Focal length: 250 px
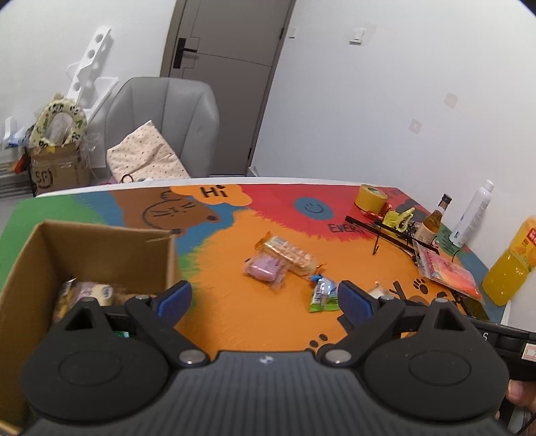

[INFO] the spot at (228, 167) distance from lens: 215 cm
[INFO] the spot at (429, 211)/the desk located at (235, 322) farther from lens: the spot at (429, 211)
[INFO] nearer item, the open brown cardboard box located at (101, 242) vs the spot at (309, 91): the open brown cardboard box located at (101, 242)
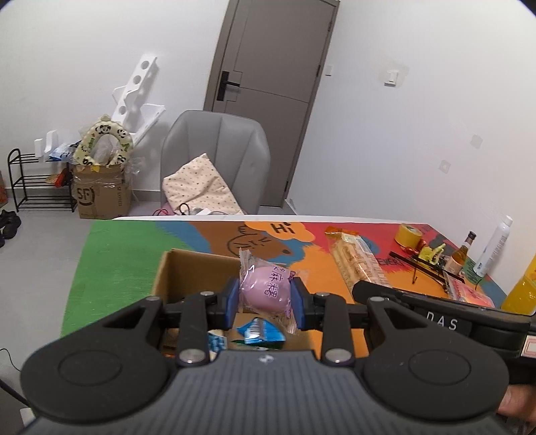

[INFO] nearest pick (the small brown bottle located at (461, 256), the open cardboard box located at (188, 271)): the open cardboard box
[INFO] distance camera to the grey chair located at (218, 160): 108 cm
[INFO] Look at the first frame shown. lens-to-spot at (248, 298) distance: 31 cm
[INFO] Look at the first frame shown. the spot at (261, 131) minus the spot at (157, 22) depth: 85 cm
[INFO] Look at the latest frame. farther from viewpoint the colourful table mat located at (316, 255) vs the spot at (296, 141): the spot at (296, 141)
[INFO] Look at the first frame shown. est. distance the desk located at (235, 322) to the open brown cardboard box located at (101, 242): 18 cm
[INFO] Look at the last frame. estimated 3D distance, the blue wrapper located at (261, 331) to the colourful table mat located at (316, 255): 28 cm
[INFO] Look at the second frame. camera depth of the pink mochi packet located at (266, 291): 14 cm
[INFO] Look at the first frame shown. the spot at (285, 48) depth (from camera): 158 cm
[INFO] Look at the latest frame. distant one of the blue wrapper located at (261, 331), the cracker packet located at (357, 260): the blue wrapper
